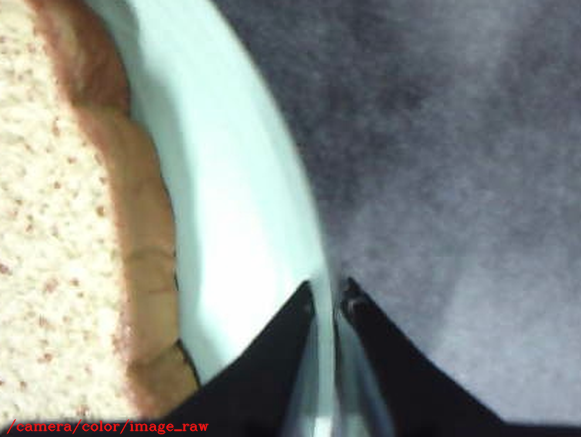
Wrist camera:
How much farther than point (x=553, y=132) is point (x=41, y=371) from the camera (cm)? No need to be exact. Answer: 3 cm
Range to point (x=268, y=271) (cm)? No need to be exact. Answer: 15 cm
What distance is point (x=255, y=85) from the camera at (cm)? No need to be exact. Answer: 12 cm
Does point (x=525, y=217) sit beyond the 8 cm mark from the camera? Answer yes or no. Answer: yes
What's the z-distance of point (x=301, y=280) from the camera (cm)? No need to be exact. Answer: 14 cm
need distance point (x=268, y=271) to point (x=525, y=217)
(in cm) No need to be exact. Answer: 6 cm
